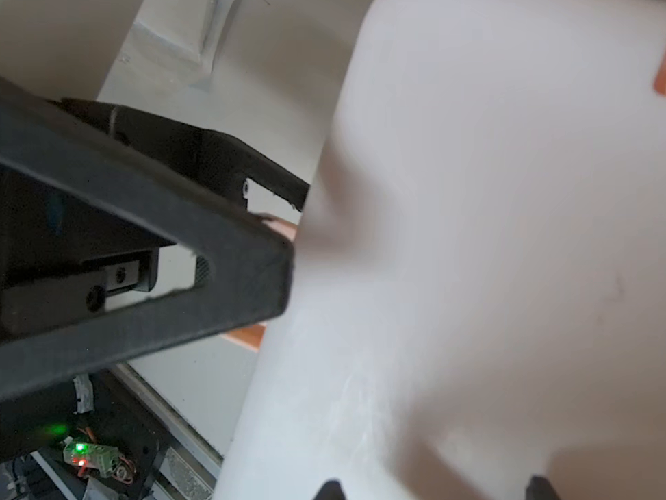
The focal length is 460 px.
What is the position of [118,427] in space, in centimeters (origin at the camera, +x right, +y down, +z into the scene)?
(-15.2, 12.2, 38.2)

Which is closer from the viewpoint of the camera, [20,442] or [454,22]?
[454,22]

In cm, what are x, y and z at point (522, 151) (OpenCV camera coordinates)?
(4.2, -2.0, 9.5)

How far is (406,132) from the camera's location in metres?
0.109

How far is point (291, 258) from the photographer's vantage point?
0.103 metres

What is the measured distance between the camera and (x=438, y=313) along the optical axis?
0.104m

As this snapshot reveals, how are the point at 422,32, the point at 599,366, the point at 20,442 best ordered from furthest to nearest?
1. the point at 20,442
2. the point at 422,32
3. the point at 599,366

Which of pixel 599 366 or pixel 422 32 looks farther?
pixel 422 32

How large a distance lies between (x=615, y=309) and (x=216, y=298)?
84mm

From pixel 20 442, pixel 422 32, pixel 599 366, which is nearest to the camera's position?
pixel 599 366

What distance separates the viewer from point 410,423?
4.21 inches

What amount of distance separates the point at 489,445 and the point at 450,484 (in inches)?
0.50

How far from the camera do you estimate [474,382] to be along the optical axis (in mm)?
99

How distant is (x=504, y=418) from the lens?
0.096 m

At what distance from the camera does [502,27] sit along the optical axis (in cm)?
9.9

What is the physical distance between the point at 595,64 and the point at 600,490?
3.29 inches

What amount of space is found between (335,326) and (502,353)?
42mm

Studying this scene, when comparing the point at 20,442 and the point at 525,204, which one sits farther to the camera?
the point at 20,442

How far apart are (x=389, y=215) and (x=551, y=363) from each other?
48 millimetres

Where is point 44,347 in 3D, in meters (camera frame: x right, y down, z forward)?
(-0.057, 0.019, 0.109)

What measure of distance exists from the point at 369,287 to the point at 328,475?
0.045 meters

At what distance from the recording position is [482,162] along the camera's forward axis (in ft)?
0.327

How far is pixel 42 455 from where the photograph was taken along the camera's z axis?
1.365 ft
